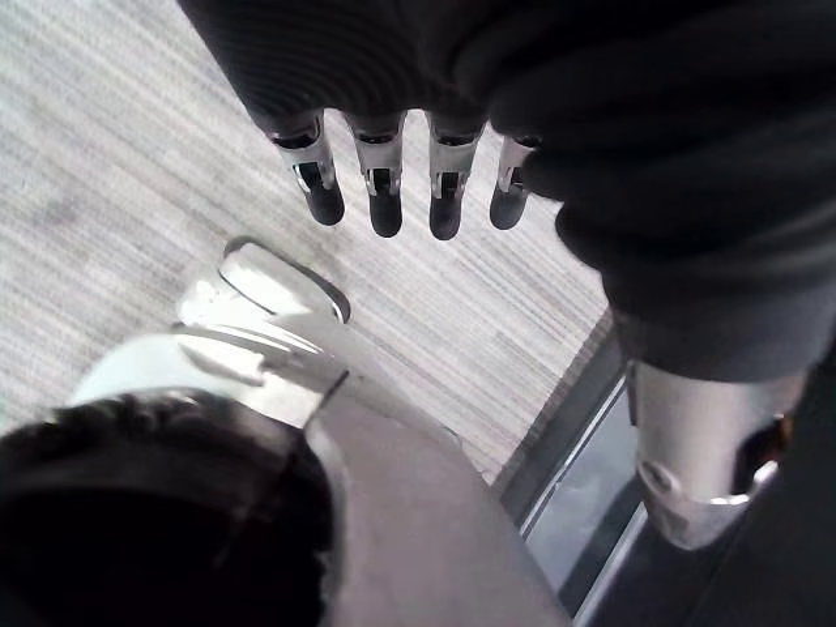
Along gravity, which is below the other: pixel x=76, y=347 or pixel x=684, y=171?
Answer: pixel x=76, y=347
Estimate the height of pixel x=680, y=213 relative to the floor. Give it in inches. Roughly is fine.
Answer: 23
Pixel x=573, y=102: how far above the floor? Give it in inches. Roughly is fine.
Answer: 22
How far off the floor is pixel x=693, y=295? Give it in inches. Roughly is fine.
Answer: 22
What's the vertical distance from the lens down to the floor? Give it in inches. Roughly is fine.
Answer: 24
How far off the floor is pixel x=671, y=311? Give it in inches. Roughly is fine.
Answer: 22
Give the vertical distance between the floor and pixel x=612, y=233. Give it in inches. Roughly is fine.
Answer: 22
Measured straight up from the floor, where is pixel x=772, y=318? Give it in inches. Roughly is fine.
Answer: 23
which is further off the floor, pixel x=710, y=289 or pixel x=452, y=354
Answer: pixel x=710, y=289
